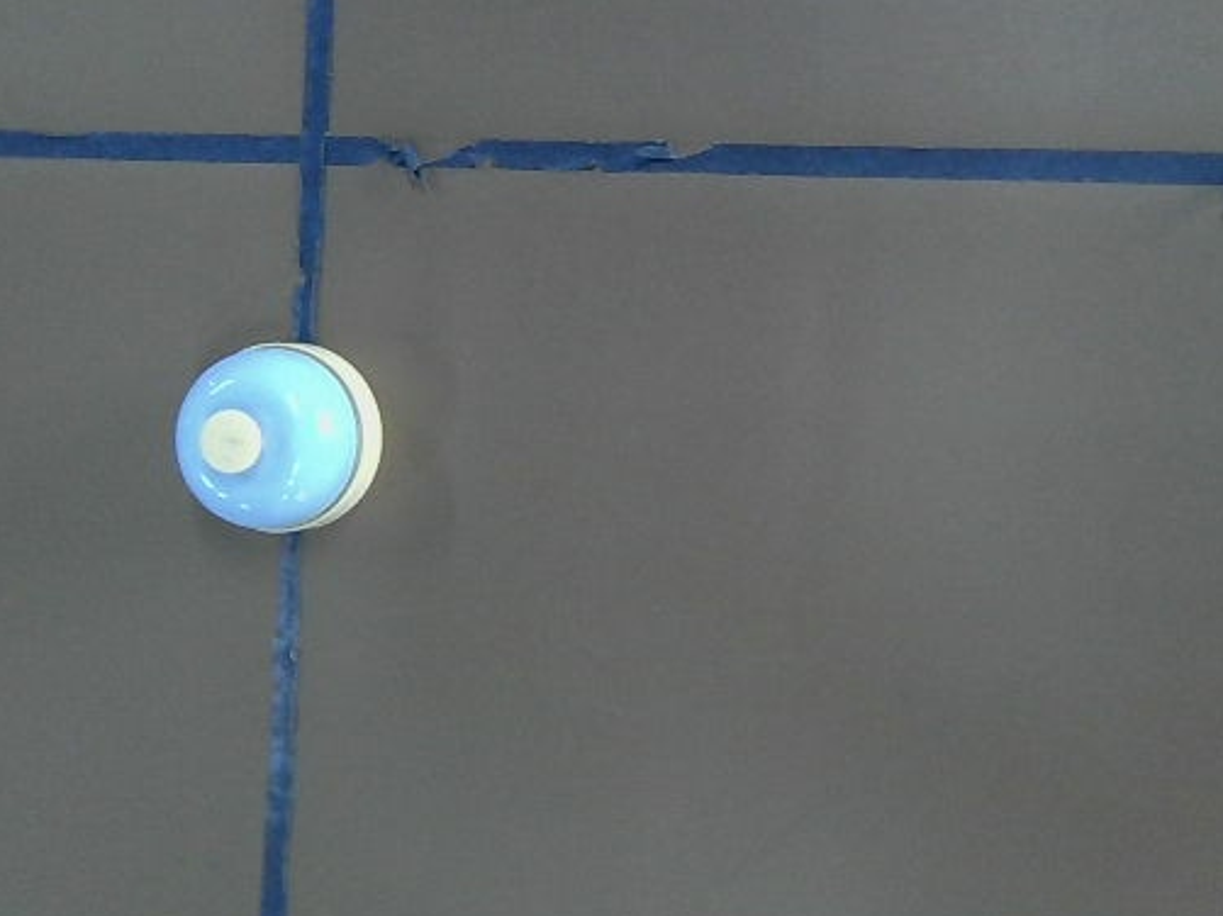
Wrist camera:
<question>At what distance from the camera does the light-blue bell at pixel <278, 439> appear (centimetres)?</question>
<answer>35.3 cm</answer>
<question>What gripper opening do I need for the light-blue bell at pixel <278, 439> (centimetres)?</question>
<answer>6.4 cm</answer>
